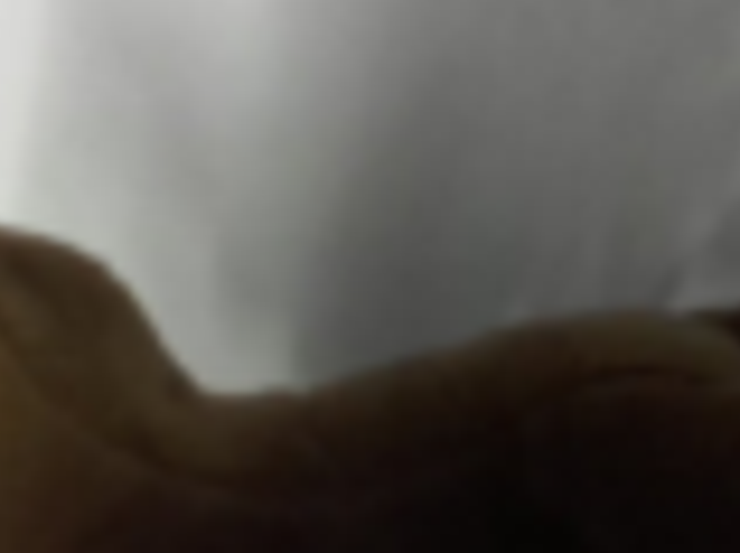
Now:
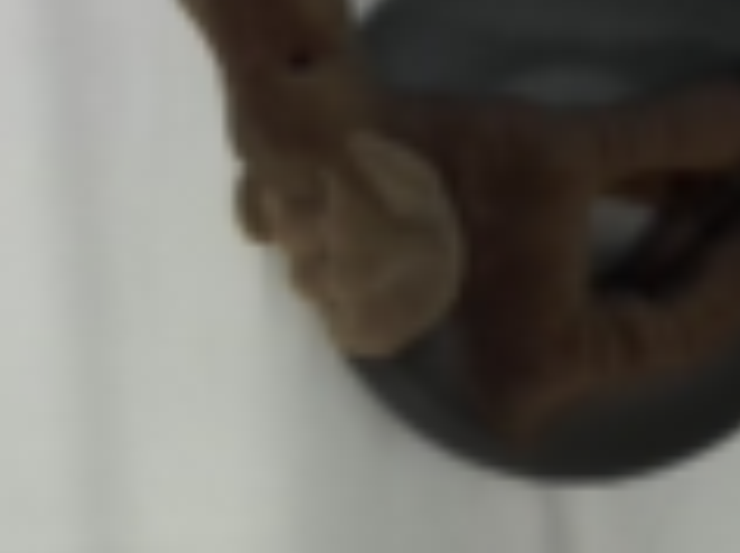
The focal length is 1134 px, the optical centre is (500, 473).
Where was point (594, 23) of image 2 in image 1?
out of view
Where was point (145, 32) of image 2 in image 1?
out of view
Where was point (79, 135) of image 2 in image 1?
out of view
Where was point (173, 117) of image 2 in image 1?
out of view
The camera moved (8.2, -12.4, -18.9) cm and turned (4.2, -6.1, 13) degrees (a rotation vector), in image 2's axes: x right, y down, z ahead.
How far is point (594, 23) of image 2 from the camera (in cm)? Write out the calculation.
Same point in image 1: out of view, so can't triangulate
Depth ≈ 37.4 cm
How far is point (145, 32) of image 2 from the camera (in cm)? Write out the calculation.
Same point in image 1: out of view, so can't triangulate
Depth ≈ 39.4 cm
